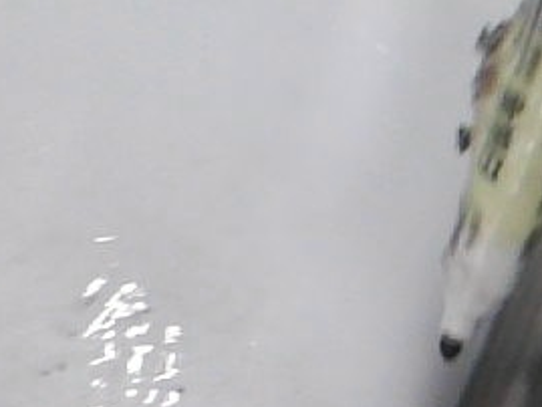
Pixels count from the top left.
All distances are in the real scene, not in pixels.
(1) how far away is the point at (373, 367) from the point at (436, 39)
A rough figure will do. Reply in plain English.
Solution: roughly 11 cm
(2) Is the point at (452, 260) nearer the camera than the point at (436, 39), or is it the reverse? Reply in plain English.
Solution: The point at (452, 260), it seems.
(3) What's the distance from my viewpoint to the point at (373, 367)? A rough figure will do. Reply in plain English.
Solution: 29 cm or so.
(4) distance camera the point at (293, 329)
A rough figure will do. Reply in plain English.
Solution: It's 28 cm away.
